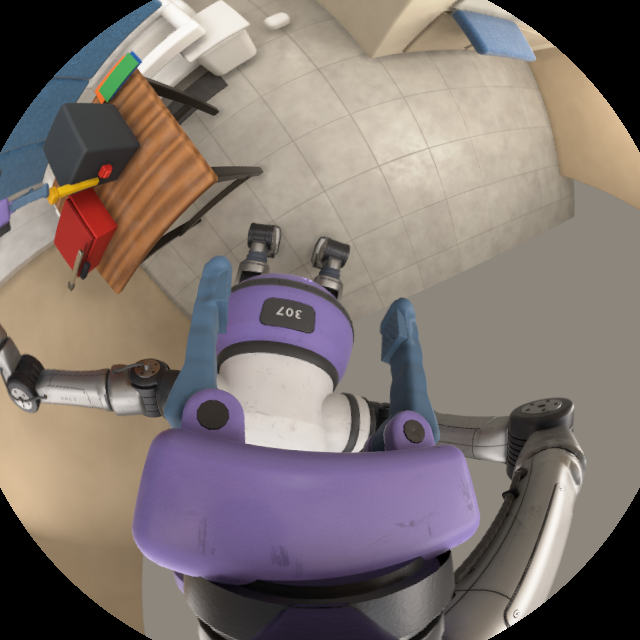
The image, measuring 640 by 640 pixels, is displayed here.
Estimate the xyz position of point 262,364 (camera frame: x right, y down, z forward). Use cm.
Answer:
(-10.2, 7.9, 37.1)

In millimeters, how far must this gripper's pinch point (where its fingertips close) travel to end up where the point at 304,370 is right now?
279

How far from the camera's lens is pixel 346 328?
54.7 cm

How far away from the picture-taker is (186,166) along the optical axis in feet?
1.185

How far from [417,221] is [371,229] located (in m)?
0.313

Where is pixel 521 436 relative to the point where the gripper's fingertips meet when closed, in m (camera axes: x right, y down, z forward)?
(0.227, 0.145, 0.006)

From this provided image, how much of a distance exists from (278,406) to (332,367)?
15.8 centimetres

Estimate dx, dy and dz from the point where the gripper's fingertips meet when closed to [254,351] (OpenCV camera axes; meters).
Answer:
(-0.116, 0.074, 0.251)

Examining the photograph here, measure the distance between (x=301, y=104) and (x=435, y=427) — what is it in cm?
137.2

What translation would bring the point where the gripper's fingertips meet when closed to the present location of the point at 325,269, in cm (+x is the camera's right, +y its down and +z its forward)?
(2.9, -20.5, 80.2)

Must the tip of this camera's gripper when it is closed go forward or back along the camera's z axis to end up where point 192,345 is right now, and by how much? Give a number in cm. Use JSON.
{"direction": "back", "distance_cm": 6.6}

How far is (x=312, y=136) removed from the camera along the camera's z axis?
0.877 metres

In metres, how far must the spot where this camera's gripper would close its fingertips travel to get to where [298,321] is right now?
0.310

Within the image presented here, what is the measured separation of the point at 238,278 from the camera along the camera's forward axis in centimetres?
84.1

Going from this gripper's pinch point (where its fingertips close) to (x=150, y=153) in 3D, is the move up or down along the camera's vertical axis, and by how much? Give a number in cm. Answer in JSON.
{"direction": "up", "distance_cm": 40.7}

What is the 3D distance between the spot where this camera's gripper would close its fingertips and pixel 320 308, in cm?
36.6

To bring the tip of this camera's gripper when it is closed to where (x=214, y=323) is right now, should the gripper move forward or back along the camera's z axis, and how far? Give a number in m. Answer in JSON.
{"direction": "back", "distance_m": 0.051}

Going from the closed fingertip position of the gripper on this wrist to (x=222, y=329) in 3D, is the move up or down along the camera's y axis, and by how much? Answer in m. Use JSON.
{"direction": "down", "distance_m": 0.021}

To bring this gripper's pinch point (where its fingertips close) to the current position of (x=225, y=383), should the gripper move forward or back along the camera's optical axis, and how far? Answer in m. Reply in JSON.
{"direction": "forward", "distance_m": 0.210}

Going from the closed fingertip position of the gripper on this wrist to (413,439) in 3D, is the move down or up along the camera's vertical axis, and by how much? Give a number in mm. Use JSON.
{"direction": "down", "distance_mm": 56}
